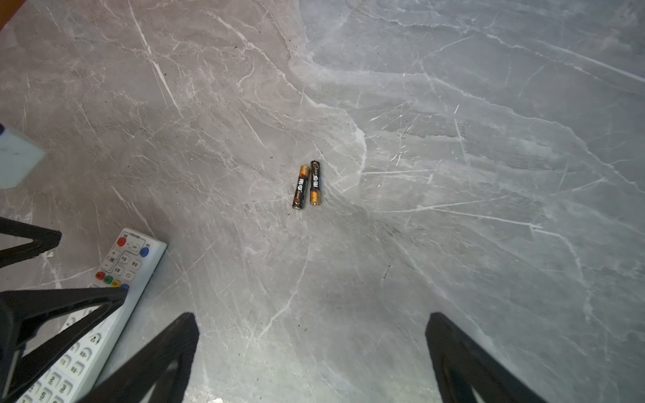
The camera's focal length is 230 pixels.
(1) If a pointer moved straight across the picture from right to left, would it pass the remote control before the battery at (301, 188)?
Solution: no
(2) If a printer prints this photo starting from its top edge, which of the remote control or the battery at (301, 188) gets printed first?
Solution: the battery
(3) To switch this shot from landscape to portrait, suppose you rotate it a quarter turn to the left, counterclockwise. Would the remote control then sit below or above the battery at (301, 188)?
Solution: below
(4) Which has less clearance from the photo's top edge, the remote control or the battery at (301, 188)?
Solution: the battery
